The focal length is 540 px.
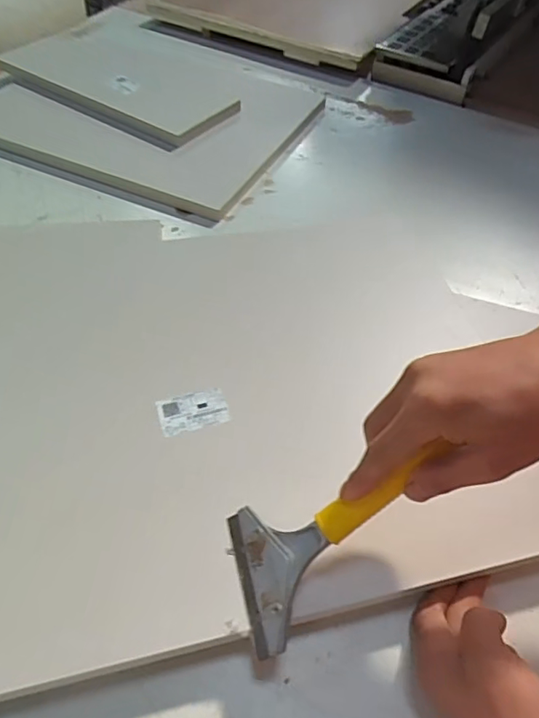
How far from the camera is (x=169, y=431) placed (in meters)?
0.460

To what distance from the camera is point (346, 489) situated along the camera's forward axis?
0.348 m

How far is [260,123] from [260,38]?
262mm

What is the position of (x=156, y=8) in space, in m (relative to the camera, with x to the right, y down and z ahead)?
(-0.234, -0.730, 1.143)

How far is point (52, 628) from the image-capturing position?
1.773 ft

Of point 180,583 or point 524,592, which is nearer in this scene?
point 524,592

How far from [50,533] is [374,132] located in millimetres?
752

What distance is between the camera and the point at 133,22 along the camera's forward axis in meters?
1.118

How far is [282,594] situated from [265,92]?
86.9 cm

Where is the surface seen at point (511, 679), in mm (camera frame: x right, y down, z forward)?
(142, 188, 308)

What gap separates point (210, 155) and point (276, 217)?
0.537 ft

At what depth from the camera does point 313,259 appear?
68.3cm

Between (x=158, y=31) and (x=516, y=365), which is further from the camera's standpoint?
(x=158, y=31)

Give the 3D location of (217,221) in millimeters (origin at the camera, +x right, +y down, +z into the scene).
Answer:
(-68, -180, 710)

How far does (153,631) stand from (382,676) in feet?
0.943

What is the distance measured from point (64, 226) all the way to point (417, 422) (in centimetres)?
52.6

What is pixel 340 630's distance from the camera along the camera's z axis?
391 millimetres

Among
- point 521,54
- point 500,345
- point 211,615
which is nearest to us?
point 500,345

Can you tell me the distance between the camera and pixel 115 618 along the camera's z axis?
56.5cm

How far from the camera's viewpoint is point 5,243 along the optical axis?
64.0cm

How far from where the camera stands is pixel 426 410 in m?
0.298

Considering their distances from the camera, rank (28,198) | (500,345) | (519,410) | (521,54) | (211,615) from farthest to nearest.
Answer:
(521,54) > (28,198) > (211,615) > (500,345) > (519,410)

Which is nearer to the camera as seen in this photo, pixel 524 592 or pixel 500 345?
pixel 500 345
